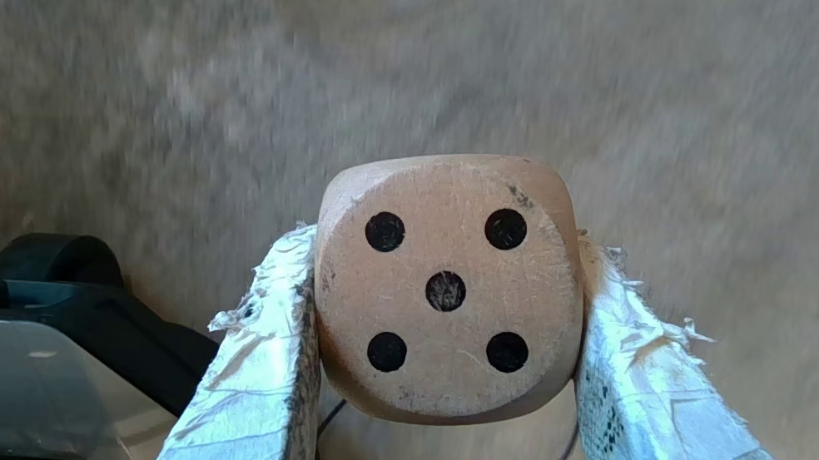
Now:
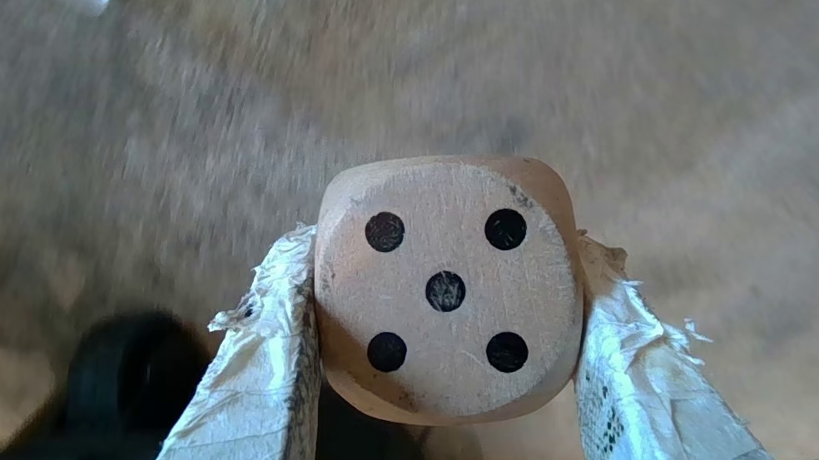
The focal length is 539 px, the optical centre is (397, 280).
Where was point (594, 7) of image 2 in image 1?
[534, 5]
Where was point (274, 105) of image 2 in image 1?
[280, 29]
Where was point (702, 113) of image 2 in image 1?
[606, 106]
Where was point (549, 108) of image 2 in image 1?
[494, 77]
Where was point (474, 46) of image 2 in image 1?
[445, 16]
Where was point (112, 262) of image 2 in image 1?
[81, 149]
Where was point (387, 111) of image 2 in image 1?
[369, 54]
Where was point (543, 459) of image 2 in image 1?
out of view
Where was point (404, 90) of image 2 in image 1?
[386, 39]
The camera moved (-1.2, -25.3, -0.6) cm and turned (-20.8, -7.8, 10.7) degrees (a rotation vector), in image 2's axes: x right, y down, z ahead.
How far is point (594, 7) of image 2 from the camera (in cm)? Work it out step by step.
Same point in image 1: (534, 5)
Lens distortion: small
Without the rotation = (534, 5) rotated by (20.8, 7.8, -10.7) degrees = (580, -382)
Shift in y = -382 - 7 = -389 px
Pixels from centre = -382 - 280 = -662 px
Depth = (focal length × move down - pixels from centre × move ahead) / shift = (539 × (-25.3) - (-662) × (-0.6)) / (-389) = (-13636.7 - 397.2) / (-389) = -14033.9 / (-389) = 36.1 cm
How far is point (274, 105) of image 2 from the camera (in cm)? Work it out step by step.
Same point in image 1: (280, 29)
Lens distortion: small
Without the rotation = (280, 29) rotated by (20.8, 7.8, -10.7) degrees = (257, -228)
Shift in y = -228 - 105 = -333 px
Pixels from centre = -228 - 280 = -508 px
Depth = (focal length × move down - pixels from centre × move ahead) / shift = (539 × (-25.3) - (-508) × (-0.6)) / (-333) = (-13636.7 - 304.8) / (-333) = -13941.5 / (-333) = 41.9 cm
